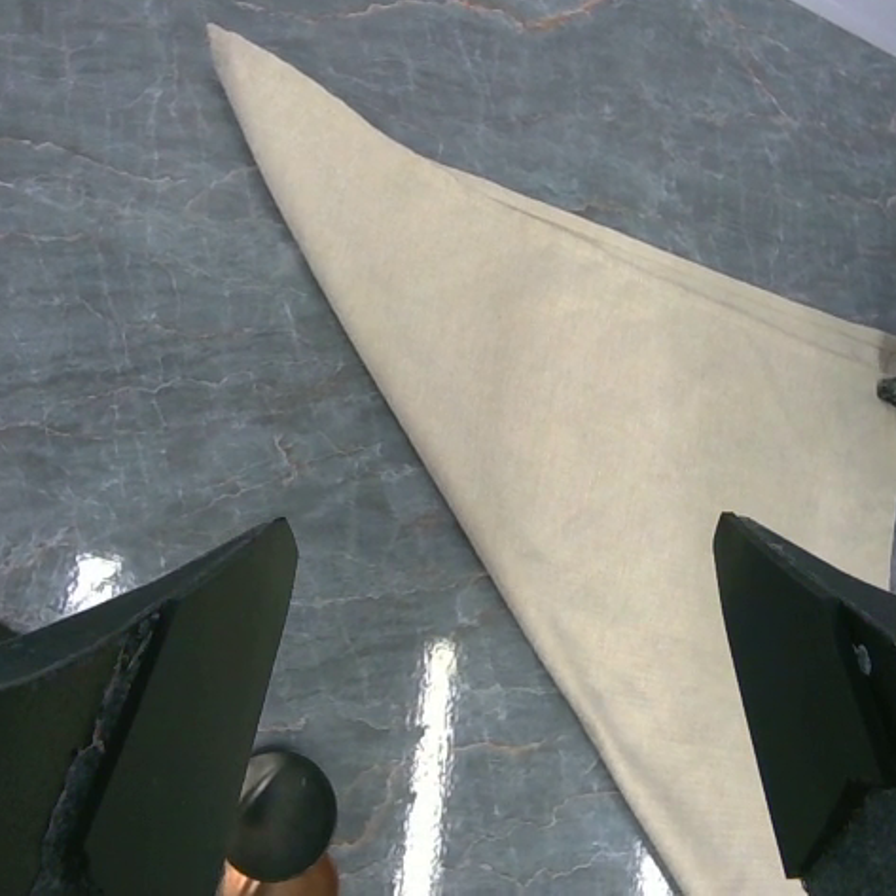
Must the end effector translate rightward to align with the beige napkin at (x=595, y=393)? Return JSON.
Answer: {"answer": true}
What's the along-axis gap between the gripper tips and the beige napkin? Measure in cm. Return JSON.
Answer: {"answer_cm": 21.0}
